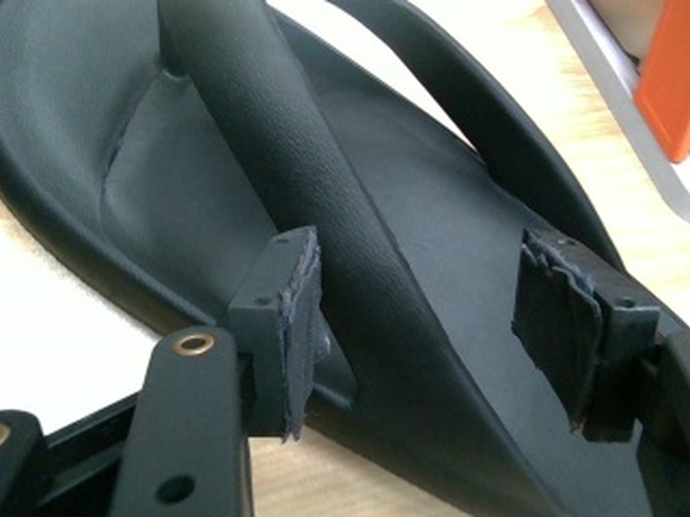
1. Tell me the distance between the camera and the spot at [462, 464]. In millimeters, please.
Somewhere near 102 mm.
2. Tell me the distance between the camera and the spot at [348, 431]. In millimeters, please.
Somewhere near 113 mm.
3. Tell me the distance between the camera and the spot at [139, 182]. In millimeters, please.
Somewhere near 154 mm.
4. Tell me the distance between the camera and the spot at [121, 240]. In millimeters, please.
Somewhere near 142 mm.
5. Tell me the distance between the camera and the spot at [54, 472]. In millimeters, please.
Somewhere near 62 mm.
